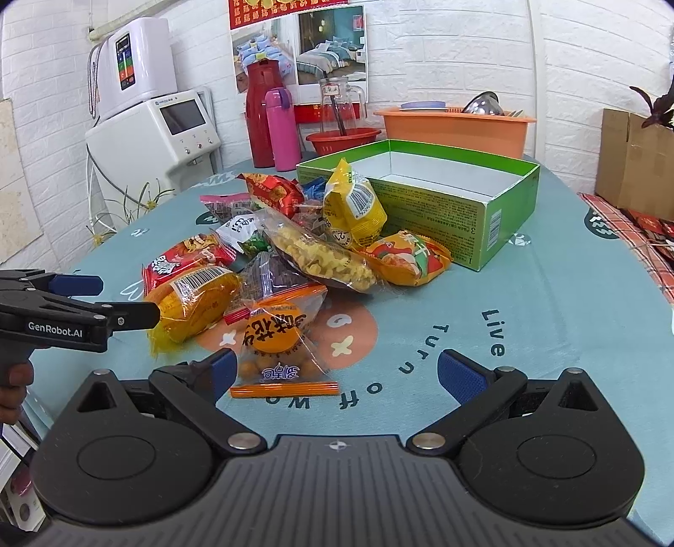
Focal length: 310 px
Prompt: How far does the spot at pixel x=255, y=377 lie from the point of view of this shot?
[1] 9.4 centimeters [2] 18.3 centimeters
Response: [2] 18.3 centimeters

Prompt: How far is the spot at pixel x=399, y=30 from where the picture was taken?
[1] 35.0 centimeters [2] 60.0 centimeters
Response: [2] 60.0 centimeters

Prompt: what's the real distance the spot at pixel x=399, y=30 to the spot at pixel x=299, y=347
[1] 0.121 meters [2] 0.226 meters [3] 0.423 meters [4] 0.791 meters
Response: [4] 0.791 meters

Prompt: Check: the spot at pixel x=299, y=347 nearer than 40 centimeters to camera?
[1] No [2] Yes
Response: [2] Yes

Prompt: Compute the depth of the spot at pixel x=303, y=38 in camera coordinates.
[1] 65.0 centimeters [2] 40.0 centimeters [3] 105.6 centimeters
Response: [1] 65.0 centimeters

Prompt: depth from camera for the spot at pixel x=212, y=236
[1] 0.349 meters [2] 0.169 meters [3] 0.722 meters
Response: [1] 0.349 meters

